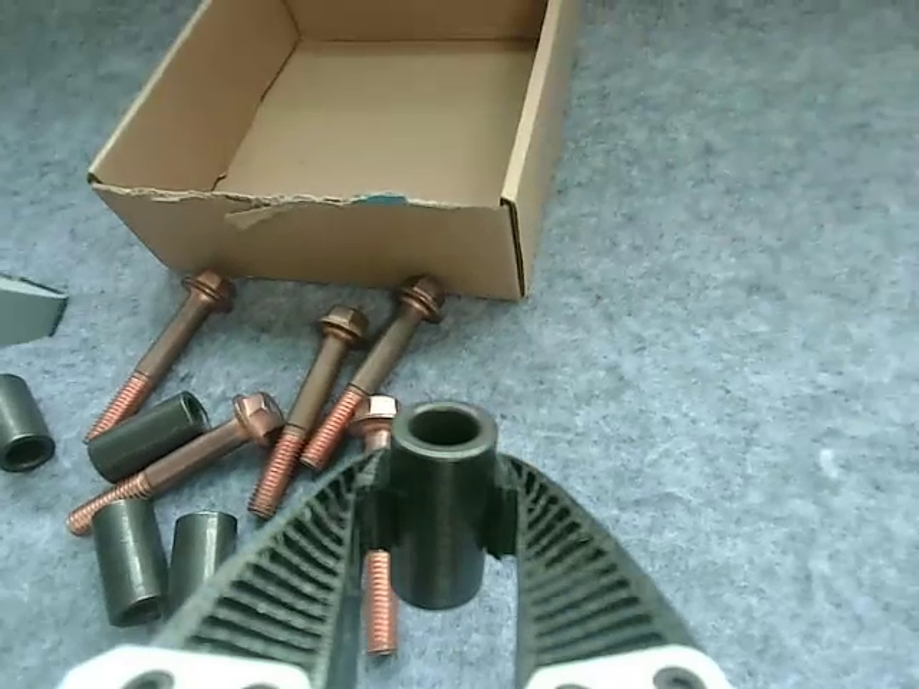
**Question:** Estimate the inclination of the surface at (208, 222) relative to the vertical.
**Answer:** Approximately 4°

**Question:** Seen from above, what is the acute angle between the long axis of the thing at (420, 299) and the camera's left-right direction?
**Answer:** Approximately 52°

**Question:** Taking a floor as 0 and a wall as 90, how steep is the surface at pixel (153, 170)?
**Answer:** Approximately 90°

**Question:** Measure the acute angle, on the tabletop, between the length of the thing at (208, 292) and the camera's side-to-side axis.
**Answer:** Approximately 56°

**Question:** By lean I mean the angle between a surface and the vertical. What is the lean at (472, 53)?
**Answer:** Approximately 89°

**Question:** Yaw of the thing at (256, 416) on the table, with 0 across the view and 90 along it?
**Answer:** Approximately 30°

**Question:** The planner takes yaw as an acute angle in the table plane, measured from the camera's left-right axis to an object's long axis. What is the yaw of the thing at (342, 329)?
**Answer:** Approximately 70°

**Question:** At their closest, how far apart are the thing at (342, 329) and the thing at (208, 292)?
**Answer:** Approximately 4.3 centimetres

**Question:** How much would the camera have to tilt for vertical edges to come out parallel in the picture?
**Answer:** Approximately 57°

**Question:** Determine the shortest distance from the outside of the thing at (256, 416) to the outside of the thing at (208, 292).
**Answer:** Approximately 2.5 centimetres

